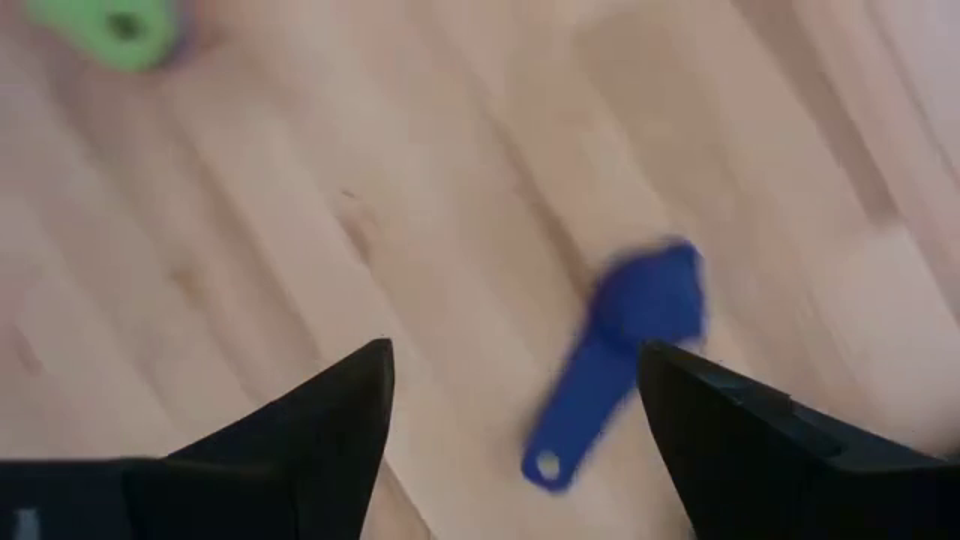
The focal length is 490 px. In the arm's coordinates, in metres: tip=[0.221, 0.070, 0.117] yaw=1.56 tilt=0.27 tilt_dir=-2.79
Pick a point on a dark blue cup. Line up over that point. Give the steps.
Dark blue cup: at (630, 338)
Going straight down, the gripper lands at: (525, 282)
Offset right in the picture: about 0.049 m
Offset up in the picture: about -0.023 m
Picture right, in the arm's axes = (cos(yaw), sin(yaw)) = (cos(1.56), sin(1.56)) = (0.011, 1.000)
Picture up, in the arm's axes = (-sin(yaw), cos(yaw)) = (-1.000, 0.011)
Move = offset right * picture right + offset up * picture up = 0.049 * (0.011, 1.000) + (-0.023) * (-1.000, 0.011) = (0.024, 0.049) m
New position = tip + move = (0.221, 0.070) + (0.024, 0.049) = (0.245, 0.119) m
Distance to move = sqrt(0.024^2 + 0.049^2) = 0.055 m
Lined up to begin with (within 0.02 m)? 0.055 >= 0.02, so no
